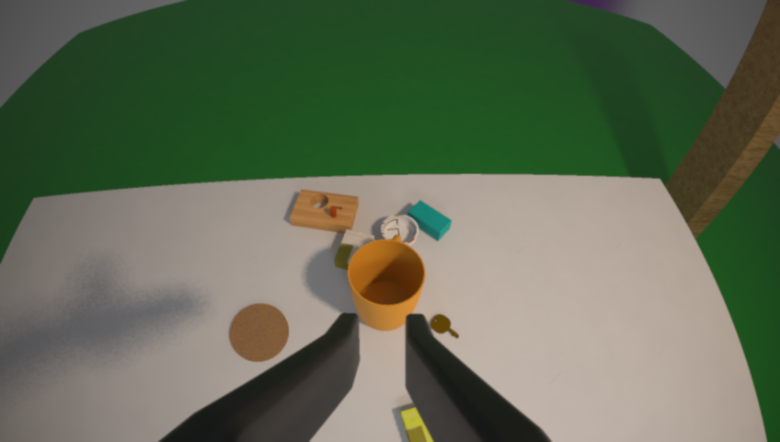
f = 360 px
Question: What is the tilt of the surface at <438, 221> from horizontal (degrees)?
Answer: 0 deg

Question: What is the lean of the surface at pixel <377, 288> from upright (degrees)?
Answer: 89 deg

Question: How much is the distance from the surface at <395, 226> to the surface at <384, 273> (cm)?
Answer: 10.1 cm

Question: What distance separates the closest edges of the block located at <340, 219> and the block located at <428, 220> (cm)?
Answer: 8.5 cm

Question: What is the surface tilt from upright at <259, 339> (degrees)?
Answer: 90 deg

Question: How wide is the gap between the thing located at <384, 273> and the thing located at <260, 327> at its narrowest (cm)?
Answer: 9.8 cm

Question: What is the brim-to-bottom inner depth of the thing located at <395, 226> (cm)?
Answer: 1.8 cm

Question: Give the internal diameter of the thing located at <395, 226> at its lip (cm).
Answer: 5.3 cm

